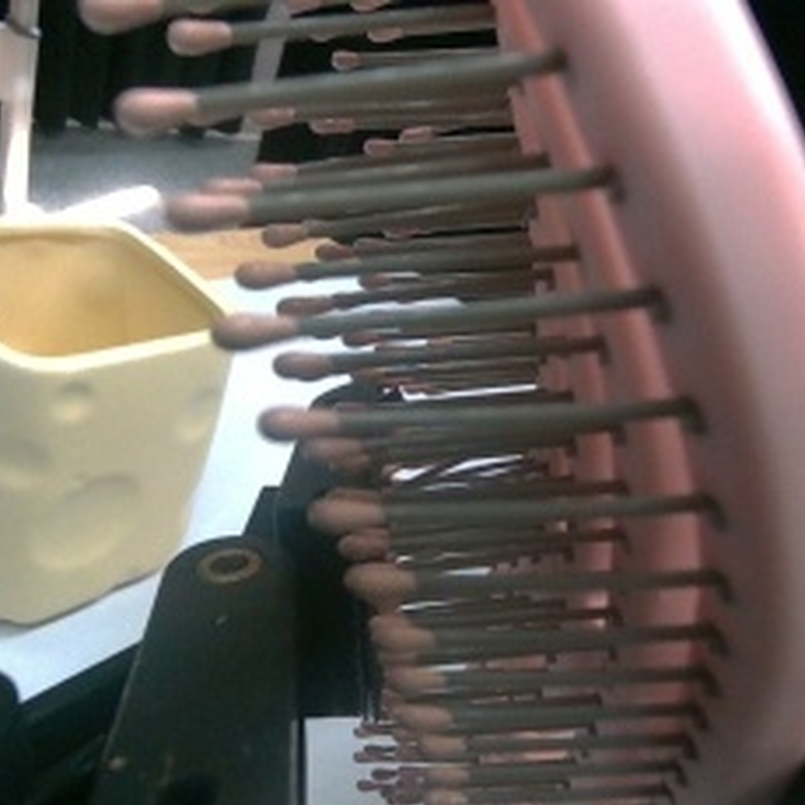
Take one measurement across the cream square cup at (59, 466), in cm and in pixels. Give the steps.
Physical span ≈ 13.1 cm
Opposite edges: (53, 223), (63, 611)
Span in the image = √((63 − 53)² + (611 − 223)²) = 388 px
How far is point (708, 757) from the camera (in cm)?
6.5
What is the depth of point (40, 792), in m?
0.062
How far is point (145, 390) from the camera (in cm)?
22.0
